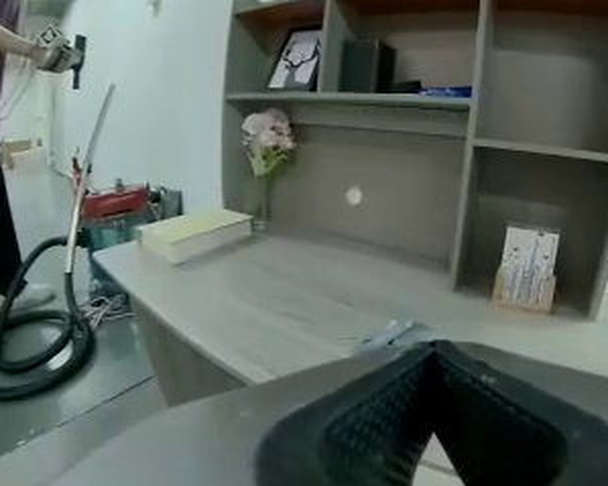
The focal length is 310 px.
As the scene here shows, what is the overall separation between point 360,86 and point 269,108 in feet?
0.959

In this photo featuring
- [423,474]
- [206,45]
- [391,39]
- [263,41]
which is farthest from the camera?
[206,45]

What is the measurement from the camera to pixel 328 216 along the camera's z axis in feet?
2.660

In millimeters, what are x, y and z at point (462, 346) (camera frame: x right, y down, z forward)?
(52, 39, 97)

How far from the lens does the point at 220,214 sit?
81.3cm

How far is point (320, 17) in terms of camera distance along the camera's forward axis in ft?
2.067

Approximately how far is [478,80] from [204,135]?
3.503ft

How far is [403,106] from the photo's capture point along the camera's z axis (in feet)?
1.870

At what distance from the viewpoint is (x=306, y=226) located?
2.821ft

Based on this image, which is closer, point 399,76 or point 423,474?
point 423,474

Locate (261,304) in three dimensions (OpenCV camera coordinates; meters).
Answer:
(-0.069, 0.096, 0.516)

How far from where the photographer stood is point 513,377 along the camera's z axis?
0.071 metres

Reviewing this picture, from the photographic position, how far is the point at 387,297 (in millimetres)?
509

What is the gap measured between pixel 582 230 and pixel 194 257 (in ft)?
2.570

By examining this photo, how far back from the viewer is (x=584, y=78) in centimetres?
33.5

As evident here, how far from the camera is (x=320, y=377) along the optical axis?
91 mm

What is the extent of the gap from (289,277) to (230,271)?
0.117 metres

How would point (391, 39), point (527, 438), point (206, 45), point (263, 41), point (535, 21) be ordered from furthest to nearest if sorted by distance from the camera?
point (206, 45), point (263, 41), point (391, 39), point (535, 21), point (527, 438)

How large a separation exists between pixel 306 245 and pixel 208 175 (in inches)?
26.33

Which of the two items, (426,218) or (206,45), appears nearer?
(426,218)

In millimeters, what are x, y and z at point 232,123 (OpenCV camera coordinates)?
(-193, -296, 783)

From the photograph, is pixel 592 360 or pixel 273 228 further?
pixel 273 228

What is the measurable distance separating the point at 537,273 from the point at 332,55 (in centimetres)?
57.3
